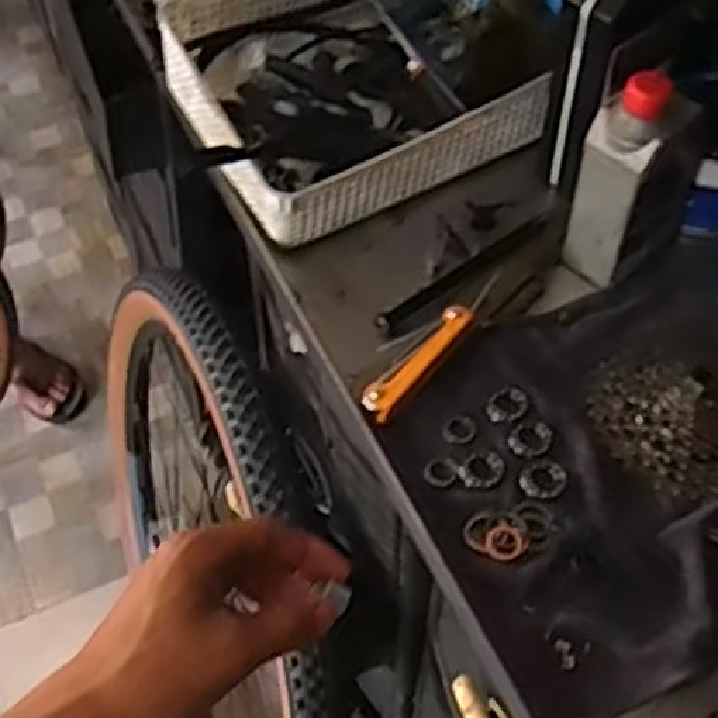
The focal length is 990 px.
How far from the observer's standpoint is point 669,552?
64.6 cm

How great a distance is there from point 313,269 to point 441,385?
15.3cm

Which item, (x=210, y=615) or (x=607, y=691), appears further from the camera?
(x=607, y=691)

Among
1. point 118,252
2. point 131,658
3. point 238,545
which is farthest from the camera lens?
point 118,252

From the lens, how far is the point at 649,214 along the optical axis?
743 millimetres

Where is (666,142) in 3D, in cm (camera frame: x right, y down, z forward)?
(21.0, -14.8, 68.3)

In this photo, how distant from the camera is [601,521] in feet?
2.158

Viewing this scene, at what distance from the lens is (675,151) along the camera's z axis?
0.707 metres

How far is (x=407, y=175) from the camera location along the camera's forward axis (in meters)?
0.812

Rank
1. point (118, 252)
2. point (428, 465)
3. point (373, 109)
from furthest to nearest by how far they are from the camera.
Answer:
point (118, 252) > point (373, 109) > point (428, 465)

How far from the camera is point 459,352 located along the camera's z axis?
2.468 feet

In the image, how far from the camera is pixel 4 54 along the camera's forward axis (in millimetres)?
2287

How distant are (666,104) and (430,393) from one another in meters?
0.257

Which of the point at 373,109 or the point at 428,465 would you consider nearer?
the point at 428,465

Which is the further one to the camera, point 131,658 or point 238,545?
point 238,545

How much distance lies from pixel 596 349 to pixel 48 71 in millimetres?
1763

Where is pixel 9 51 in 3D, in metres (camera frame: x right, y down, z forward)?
(-0.827, -0.728, 2.297)

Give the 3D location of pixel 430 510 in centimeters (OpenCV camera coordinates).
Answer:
(4.7, 10.1, 66.2)

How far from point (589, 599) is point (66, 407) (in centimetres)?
125.5

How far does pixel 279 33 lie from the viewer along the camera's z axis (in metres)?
0.921

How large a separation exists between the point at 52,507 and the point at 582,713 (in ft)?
3.907

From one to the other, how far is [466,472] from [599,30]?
33.0cm

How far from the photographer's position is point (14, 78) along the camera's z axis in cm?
228.4
